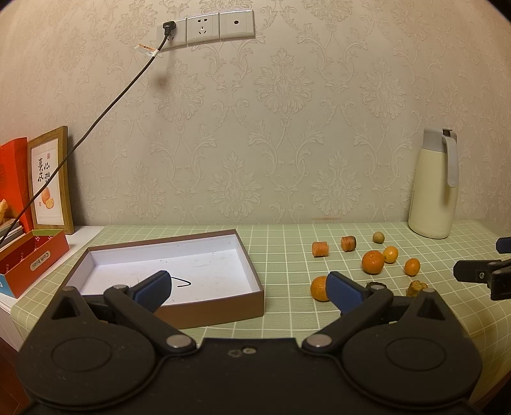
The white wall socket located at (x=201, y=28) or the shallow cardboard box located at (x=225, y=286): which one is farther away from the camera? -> the white wall socket
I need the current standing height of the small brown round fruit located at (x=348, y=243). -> around 29 millimeters
